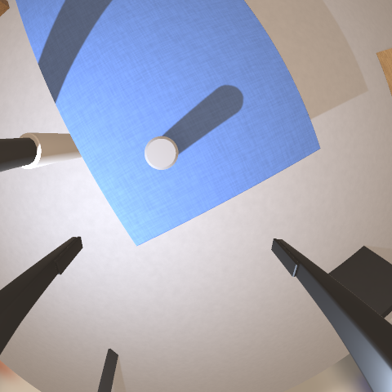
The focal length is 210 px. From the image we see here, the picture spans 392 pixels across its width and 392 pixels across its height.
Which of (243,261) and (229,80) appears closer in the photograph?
(229,80)

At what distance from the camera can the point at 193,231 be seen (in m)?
1.429

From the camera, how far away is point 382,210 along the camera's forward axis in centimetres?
162.9

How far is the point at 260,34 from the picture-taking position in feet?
1.299

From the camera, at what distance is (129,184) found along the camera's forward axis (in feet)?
1.495

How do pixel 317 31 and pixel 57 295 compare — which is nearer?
pixel 317 31

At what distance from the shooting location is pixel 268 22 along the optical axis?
110.7cm

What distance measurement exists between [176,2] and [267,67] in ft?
0.889

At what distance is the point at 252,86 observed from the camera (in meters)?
0.429

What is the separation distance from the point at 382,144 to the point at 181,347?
110.00 inches

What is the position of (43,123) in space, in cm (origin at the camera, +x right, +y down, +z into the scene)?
(-103.7, -50.0, 112.1)

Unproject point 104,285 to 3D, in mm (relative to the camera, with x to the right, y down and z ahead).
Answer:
(-715, 717, 1475)

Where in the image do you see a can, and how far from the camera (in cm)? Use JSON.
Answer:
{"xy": [161, 152], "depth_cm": 31.7}

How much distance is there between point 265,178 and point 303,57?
4.476 feet

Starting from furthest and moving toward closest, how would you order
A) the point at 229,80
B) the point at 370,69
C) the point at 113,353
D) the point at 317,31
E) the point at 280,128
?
the point at 113,353 → the point at 370,69 → the point at 317,31 → the point at 280,128 → the point at 229,80

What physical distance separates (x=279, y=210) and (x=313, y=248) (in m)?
0.547

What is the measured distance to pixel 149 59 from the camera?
1.279ft

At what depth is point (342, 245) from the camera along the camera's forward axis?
1646mm
